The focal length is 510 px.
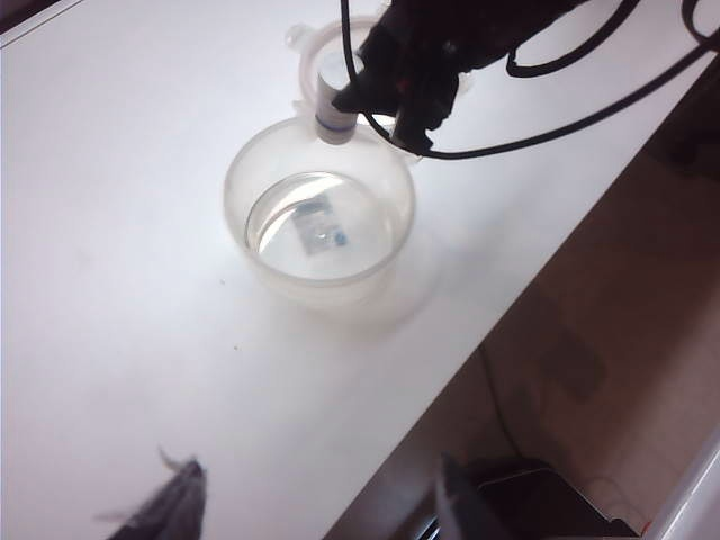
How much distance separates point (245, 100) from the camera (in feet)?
1.715

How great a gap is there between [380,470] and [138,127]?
390 mm

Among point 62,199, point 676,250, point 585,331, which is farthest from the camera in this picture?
point 676,250

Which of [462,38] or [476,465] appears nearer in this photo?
[462,38]

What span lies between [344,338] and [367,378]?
0.131ft

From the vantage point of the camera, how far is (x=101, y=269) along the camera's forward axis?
17.52 inches

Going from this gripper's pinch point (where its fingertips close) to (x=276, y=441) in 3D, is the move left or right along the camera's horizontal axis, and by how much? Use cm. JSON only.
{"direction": "left", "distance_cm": 6.5}

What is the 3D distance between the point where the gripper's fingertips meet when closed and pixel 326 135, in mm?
326

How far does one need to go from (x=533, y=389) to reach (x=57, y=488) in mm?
1037

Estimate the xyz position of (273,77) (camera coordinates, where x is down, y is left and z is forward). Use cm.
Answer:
(-20.4, 10.0, 53.7)

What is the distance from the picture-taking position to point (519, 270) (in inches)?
19.02

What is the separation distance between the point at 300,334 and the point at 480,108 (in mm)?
310

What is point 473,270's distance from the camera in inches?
18.84

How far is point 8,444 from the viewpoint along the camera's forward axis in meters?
0.388

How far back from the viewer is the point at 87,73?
0.515m

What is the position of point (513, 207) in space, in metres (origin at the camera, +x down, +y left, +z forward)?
(-0.063, -0.143, 0.508)

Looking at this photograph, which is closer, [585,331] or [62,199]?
[62,199]

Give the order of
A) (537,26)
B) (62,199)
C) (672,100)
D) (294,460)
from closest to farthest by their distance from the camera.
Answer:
(537,26), (294,460), (62,199), (672,100)

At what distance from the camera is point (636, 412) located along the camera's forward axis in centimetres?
121.3

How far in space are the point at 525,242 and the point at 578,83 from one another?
0.703 ft

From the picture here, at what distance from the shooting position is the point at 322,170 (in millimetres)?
502

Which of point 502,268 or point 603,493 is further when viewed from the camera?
point 603,493

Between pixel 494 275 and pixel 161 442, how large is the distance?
0.318 metres

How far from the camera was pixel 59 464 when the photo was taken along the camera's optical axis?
38.7 cm

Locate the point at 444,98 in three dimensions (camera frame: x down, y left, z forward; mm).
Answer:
(-93, -41, 276)

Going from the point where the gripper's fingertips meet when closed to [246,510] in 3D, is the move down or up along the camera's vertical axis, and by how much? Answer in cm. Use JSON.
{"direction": "down", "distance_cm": 14.3}

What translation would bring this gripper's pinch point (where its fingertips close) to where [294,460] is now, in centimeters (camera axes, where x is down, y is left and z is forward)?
(11.2, 5.0, 31.0)
